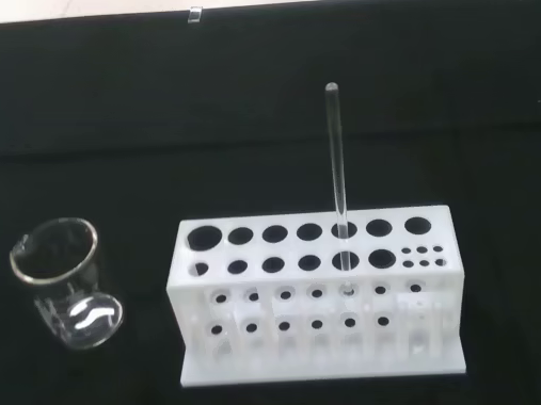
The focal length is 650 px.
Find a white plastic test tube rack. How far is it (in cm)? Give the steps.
Position in the image: (316, 303)
Edge pixels: (169, 297), (463, 283)
Span in pixels = √((463 - 169)² + (297 - 283)²) = 294 px
True span ≈ 22.8 cm
Depth = focal length · true span / span in pixels = 650 · 22.8 / 294 = 50.4 cm
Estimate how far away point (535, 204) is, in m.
0.658
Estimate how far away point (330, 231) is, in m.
0.532
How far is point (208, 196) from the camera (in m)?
0.702
